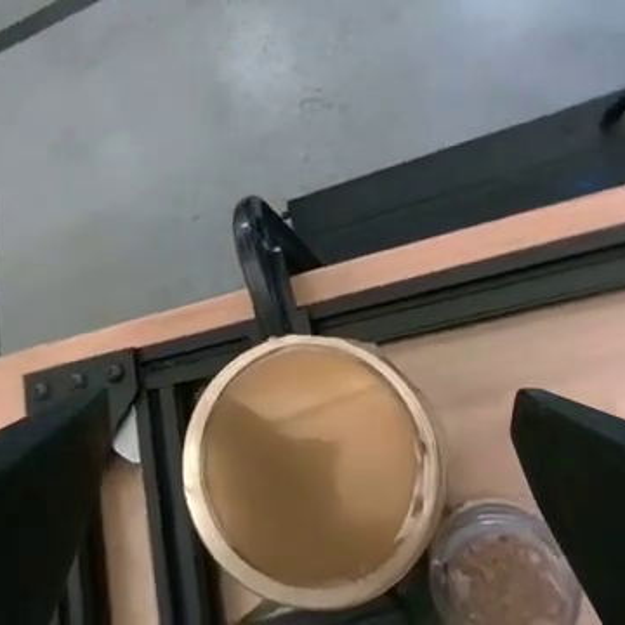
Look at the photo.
Input: Which edge of the image, right or left, is the squat round jar located at (506, 561) closer to than the gripper is?
Output: right
Input: Suppose the camera faces due south. Is the squat round jar located at (506, 561) on the west or east side of the tan-topped jar located at (313, 469)?
Output: west
